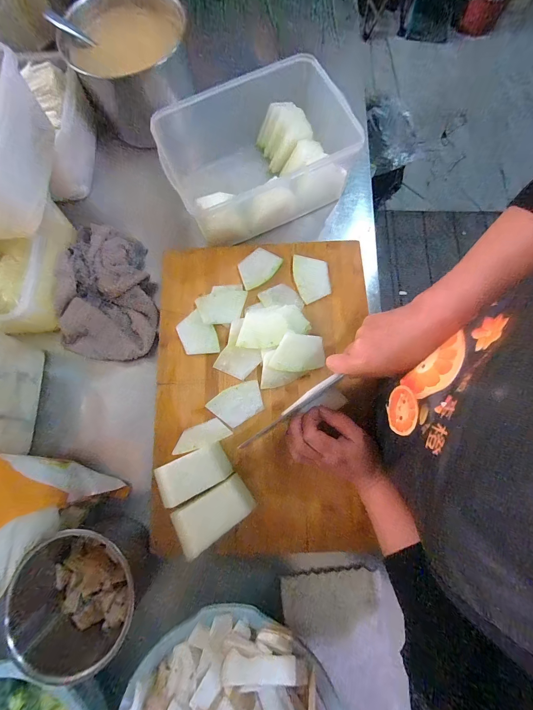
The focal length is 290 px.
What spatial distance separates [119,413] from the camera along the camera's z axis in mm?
428

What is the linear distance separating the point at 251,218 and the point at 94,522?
1.562 ft

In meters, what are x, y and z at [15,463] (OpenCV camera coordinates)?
(-0.296, 0.127, 0.332)

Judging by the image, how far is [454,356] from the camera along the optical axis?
0.778 feet

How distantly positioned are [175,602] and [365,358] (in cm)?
35.3

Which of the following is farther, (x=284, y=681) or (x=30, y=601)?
(x=30, y=601)

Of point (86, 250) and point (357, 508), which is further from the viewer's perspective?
point (86, 250)

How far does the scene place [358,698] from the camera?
33.7 centimetres

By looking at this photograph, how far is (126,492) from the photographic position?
1.288 feet

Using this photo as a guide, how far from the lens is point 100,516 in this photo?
0.368m

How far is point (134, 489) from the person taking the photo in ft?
1.306

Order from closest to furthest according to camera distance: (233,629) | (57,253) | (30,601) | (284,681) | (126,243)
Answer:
(284,681), (233,629), (30,601), (57,253), (126,243)

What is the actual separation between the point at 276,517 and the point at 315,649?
15.3 centimetres

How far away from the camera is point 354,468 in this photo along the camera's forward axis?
1.036 feet

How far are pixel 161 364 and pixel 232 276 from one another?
0.564 ft

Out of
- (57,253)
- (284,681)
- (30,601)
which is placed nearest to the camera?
(284,681)

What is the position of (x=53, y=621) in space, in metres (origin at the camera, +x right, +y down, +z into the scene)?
(-0.247, 0.310, 0.327)

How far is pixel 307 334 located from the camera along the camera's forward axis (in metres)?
0.400

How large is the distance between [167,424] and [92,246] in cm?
30.6

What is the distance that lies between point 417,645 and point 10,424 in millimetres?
506

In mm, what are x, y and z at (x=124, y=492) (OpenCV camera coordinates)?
(-197, 190, 391)

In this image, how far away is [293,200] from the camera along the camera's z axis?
45.4cm

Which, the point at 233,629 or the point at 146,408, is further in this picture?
the point at 146,408
